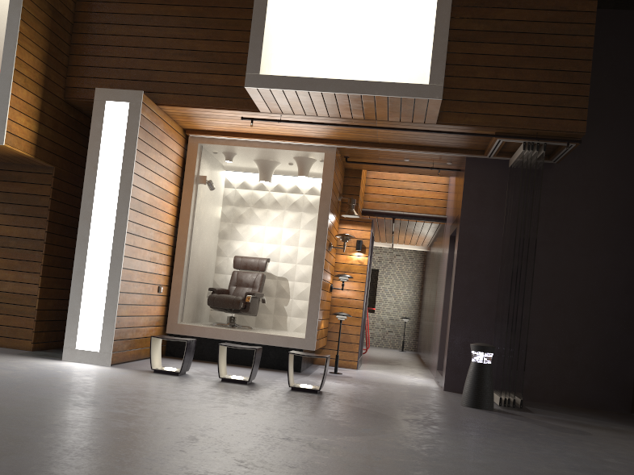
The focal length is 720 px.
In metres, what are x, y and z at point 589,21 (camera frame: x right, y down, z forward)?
(2.97, -2.35, 8.04)

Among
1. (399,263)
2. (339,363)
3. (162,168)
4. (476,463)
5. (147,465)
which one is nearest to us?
(147,465)

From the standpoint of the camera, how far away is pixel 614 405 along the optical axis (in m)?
8.93

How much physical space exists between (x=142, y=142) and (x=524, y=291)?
460 centimetres

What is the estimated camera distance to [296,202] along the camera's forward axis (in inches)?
439

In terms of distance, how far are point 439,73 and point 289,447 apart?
4.26 meters

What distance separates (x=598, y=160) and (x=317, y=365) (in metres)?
4.85

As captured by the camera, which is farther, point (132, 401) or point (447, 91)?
point (447, 91)

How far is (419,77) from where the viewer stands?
8.97 metres

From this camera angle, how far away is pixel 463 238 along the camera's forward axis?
9328 millimetres

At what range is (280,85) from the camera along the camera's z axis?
24.1ft

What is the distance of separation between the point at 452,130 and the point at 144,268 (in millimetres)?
3961

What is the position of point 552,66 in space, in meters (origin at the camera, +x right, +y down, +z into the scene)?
(2.56, -1.87, 8.04)

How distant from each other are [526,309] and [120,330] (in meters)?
4.58

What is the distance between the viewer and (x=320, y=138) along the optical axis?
9334 mm

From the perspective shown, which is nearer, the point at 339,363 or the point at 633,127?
the point at 633,127

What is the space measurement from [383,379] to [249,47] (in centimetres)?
482

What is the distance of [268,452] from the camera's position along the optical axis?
426cm

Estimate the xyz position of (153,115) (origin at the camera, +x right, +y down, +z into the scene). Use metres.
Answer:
(-1.92, -1.43, 8.38)

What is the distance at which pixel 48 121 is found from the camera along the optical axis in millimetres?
8277

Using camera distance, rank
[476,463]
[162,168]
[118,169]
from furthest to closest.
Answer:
[162,168] > [118,169] > [476,463]

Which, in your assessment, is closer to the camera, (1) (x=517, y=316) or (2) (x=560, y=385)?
(1) (x=517, y=316)

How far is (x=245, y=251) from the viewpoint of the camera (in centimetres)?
1117
